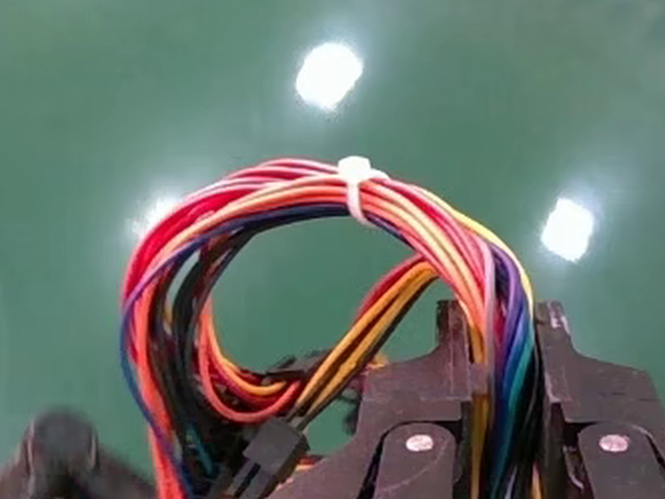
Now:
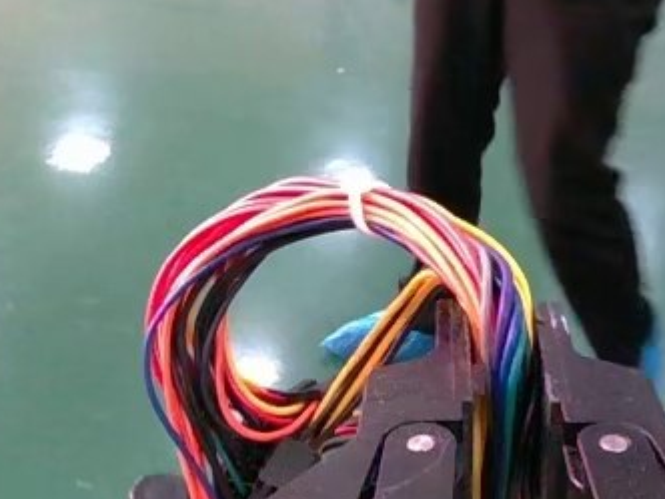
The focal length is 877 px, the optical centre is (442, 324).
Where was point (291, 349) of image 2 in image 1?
hidden
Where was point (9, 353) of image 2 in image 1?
out of view
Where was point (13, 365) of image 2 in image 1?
out of view
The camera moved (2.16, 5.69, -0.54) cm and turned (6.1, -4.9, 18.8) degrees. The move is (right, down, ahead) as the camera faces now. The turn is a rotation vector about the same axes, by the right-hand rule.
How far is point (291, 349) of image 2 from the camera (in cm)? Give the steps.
In image 1: hidden, so can't triangulate
Depth by eye: about 177.3 cm
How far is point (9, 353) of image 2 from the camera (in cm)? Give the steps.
In image 1: out of view, so can't triangulate
Depth by eye: about 166.0 cm
